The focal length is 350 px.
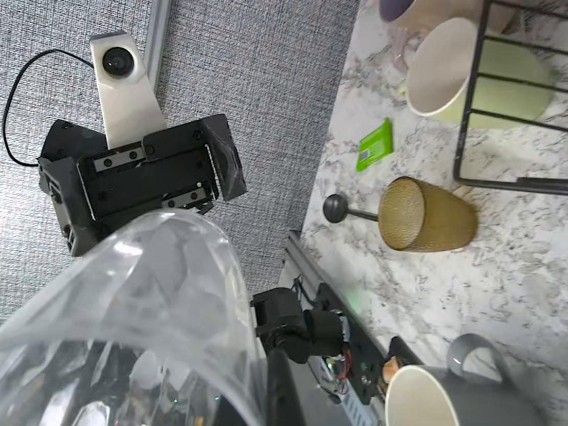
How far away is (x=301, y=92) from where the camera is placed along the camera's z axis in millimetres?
773

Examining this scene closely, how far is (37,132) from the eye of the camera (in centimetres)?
63.4

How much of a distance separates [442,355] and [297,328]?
0.18 meters

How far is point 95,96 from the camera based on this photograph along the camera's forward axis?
0.65 m

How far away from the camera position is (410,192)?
36.5 centimetres

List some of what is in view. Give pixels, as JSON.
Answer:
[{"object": "pale green mug", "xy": [509, 98]}, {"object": "small clear glass", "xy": [118, 360]}]

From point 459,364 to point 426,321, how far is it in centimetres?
15.8

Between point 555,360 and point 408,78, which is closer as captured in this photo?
point 555,360

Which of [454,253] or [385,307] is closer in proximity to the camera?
[454,253]

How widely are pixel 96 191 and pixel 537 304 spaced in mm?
378

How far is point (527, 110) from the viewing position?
1.046 feet

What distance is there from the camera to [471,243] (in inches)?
15.34

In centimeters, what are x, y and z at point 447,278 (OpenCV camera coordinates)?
(18.1, 6.6, 41.3)

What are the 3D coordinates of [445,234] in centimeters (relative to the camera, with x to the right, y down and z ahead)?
(15.9, 1.8, 36.2)

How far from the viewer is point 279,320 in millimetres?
497

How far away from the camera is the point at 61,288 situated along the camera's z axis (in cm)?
7.4

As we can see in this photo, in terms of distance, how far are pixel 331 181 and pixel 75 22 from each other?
1.881 ft
